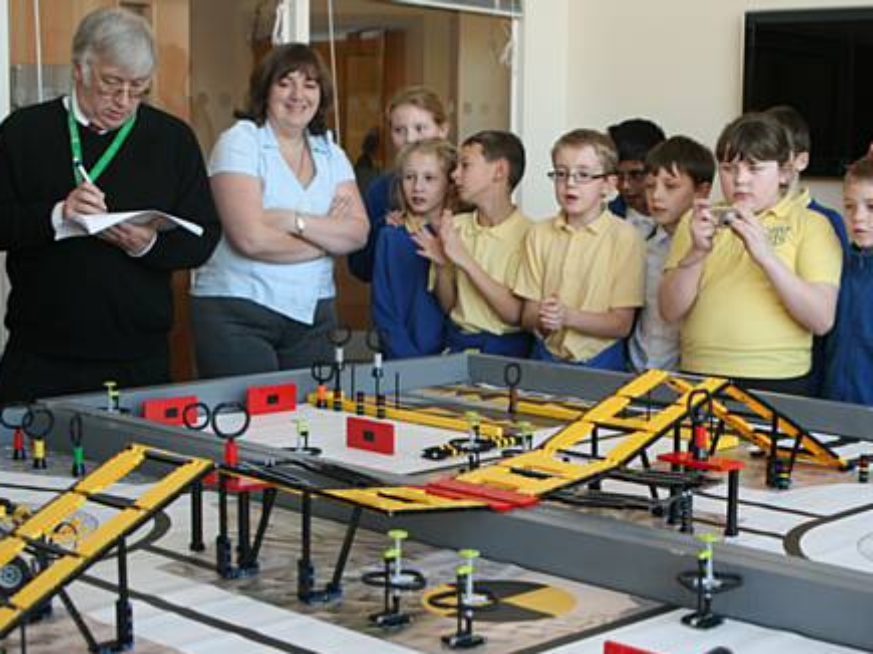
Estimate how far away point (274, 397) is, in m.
3.77
